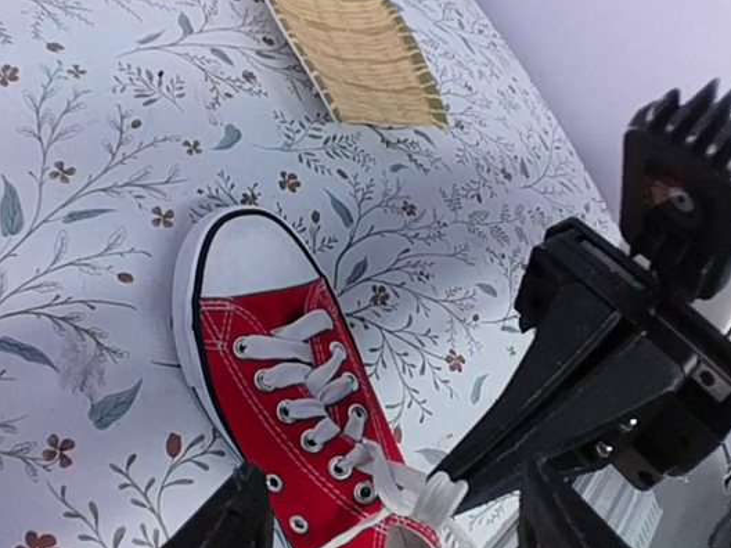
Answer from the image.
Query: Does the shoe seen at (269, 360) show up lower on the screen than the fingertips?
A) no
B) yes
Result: A)
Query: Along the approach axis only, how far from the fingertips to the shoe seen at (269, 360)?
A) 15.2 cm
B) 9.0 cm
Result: B)
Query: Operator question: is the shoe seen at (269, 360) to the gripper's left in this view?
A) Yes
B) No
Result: A)
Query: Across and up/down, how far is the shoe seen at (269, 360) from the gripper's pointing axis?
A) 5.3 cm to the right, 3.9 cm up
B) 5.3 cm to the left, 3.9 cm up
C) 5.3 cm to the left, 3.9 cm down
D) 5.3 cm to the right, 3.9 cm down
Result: C)
